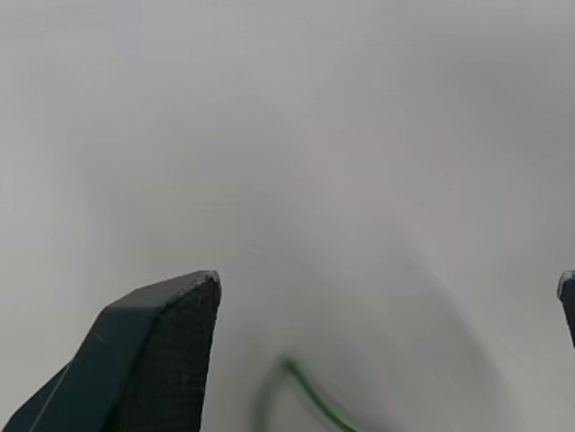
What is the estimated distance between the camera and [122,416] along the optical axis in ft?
0.204

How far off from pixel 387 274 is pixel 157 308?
0.377ft

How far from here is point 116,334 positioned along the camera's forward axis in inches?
2.83

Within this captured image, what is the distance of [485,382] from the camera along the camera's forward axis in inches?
6.51

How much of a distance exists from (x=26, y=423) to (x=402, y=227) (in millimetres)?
145

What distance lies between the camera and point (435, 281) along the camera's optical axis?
183 millimetres

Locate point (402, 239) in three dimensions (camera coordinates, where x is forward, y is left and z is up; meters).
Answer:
(0.189, -0.037, -0.008)

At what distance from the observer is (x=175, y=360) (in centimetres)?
7.8

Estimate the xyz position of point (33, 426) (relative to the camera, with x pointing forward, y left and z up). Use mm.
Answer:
(62, 26, -22)

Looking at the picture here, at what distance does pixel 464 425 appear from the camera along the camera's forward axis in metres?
0.158

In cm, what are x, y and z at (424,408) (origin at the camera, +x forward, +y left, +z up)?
(15.9, -3.8, -5.3)

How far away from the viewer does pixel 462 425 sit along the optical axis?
15.7cm

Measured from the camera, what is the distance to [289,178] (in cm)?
19.3

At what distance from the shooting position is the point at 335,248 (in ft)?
0.597
